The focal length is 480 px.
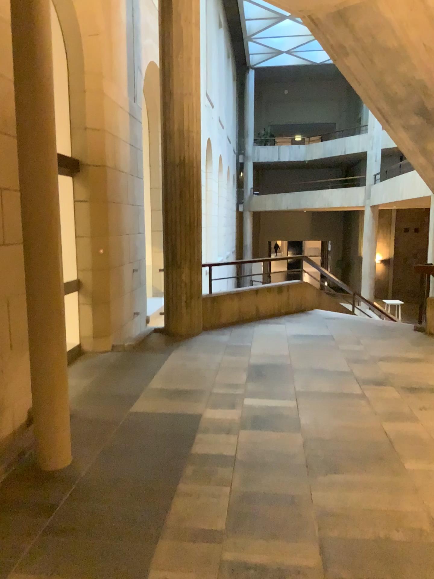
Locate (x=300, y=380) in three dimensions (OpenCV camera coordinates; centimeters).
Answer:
(82, 93, 466)

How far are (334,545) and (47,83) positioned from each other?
9.35ft

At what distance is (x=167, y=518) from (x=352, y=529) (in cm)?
94

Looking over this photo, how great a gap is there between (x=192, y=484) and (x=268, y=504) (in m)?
0.47

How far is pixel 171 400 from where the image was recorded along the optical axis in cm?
412

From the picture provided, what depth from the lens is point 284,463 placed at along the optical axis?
305 centimetres

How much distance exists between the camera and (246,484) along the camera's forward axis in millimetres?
2807

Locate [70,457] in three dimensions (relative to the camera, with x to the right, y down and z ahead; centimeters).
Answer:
(-93, 111, 308)

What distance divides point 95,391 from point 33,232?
192cm

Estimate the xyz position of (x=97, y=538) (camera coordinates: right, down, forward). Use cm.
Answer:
(-57, 123, 233)

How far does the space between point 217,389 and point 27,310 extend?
200 cm

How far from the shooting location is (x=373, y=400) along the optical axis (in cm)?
412

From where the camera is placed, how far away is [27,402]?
3.61m

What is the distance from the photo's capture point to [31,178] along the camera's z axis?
286 cm

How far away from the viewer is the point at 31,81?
9.08 ft

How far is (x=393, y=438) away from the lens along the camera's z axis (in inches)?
134

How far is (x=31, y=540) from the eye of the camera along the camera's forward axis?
2293mm
